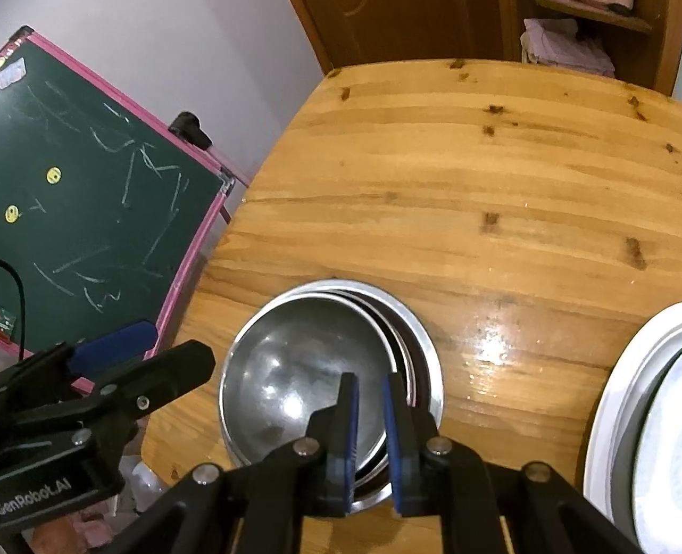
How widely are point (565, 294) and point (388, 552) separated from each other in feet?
0.754

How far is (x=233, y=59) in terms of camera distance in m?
0.925

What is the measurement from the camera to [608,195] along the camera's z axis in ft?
0.731

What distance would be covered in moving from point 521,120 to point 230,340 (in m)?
0.393

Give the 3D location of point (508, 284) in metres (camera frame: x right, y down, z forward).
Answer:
(0.127, 0.004, 0.225)

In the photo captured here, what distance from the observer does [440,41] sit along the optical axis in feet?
3.544

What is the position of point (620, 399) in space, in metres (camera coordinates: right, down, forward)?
(0.175, 0.075, 0.138)

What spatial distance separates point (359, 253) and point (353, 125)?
7.99 inches

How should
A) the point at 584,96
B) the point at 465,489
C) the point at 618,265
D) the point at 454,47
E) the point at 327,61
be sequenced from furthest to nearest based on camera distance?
the point at 327,61, the point at 454,47, the point at 584,96, the point at 618,265, the point at 465,489

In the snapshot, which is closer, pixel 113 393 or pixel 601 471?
pixel 113 393

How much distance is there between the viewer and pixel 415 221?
0.283m

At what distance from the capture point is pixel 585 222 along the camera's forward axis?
221mm

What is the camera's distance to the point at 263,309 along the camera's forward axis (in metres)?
0.200

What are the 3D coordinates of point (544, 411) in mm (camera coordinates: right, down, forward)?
(135, 89, 173)

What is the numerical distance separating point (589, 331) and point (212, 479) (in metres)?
0.244

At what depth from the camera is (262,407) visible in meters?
0.181

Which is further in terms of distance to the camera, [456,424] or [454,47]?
[454,47]

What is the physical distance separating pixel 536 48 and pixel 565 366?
3.328 feet

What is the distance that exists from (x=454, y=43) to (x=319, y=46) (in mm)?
625

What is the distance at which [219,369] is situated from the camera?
28.3 centimetres

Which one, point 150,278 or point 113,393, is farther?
point 150,278

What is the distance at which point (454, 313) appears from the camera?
230 millimetres

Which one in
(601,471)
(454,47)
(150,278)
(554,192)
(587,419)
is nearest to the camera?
(601,471)
